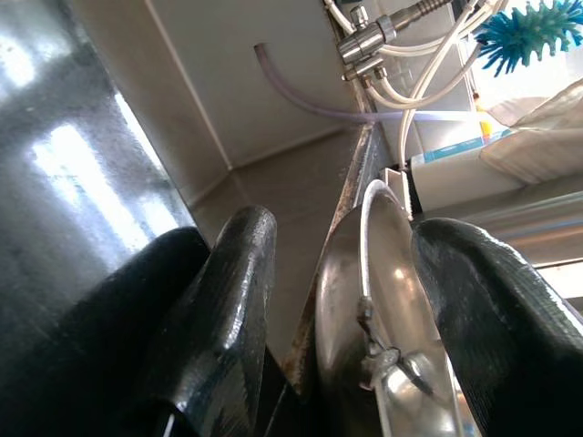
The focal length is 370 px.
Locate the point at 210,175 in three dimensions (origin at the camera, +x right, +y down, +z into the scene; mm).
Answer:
(-111, -52, 512)

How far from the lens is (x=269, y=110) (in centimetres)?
49.8

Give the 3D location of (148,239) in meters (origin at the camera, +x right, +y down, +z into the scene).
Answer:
(-0.029, 0.006, 0.075)

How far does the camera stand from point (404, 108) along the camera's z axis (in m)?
0.385

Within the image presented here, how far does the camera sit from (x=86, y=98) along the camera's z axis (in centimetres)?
6.7

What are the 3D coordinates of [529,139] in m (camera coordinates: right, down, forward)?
(0.252, -0.076, 0.382)

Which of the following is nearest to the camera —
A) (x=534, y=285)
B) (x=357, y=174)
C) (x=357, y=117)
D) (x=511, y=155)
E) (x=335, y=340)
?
(x=534, y=285)

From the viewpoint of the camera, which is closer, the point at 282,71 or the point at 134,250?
the point at 134,250

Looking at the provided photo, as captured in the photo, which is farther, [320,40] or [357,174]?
[320,40]

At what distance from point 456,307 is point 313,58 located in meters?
0.432

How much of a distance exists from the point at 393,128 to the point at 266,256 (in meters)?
0.437

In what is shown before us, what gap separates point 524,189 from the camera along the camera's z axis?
0.372 m

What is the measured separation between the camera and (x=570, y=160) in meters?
0.372

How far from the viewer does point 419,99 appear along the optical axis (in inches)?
15.26

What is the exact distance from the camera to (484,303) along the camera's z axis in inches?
2.58

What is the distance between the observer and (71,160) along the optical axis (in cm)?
6.4

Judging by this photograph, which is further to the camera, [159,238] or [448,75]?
[448,75]

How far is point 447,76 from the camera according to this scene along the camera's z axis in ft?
1.394

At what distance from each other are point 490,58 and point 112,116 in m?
0.383

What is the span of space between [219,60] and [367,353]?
0.459m

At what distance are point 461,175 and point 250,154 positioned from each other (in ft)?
0.933

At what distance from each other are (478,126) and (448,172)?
0.110 m

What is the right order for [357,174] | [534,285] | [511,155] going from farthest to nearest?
[511,155] > [357,174] > [534,285]
